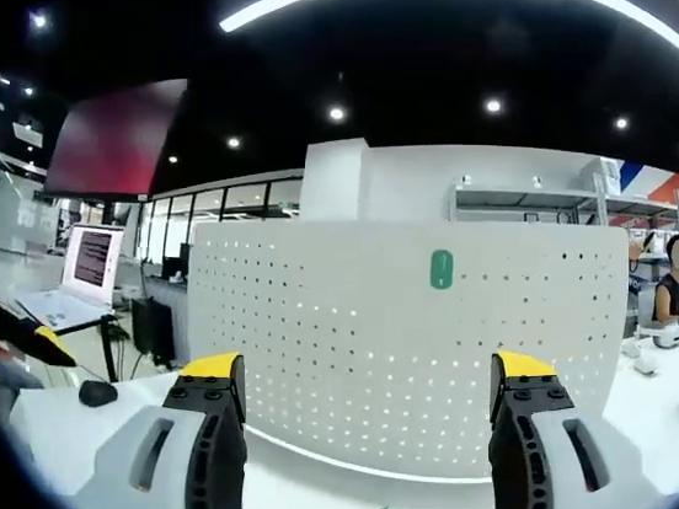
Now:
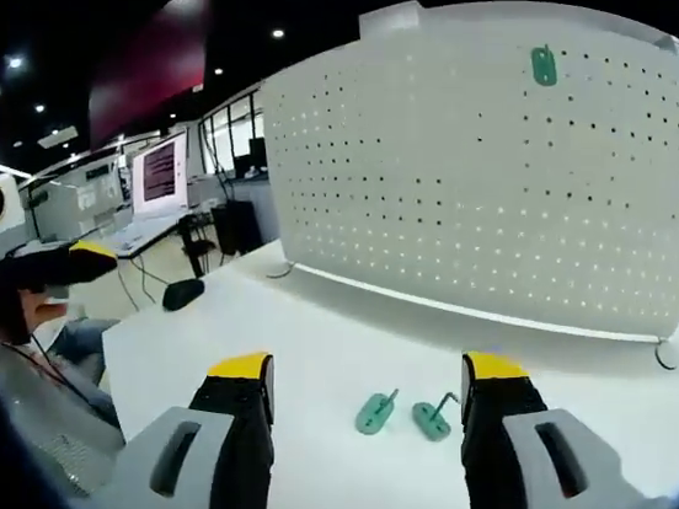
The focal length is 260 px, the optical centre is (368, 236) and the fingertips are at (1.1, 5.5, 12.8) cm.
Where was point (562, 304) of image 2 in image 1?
[473, 452]
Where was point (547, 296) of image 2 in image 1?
[458, 447]
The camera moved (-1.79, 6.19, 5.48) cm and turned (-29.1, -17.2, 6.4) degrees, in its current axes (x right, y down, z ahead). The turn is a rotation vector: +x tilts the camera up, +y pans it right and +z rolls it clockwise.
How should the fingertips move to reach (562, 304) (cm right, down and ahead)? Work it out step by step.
In image 1: (473, 452)
Lens distortion: too large to triangulate
Depth by eye ≈ 24.7 cm
Right of the camera ≈ 24.0 cm
Down from the camera ≈ 8.4 cm
Offset = (right, down, depth) − fingertips = (24.0, 8.4, 24.7) − (1.1, 5.5, 12.8) = (22.9, 2.9, 11.9) cm
If I closed now, would that point be between the fingertips? no
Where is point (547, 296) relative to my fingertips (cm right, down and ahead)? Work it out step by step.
In image 1: (458, 447)
Lens distortion: too large to triangulate
Depth by eye ≈ 25.8 cm
Right of the camera ≈ 22.1 cm
Down from the camera ≈ 7.4 cm
Offset = (right, down, depth) − fingertips = (22.1, 7.4, 25.8) − (1.1, 5.5, 12.8) = (21.0, 1.9, 13.0) cm
If I closed now, would that point be between the fingertips? no
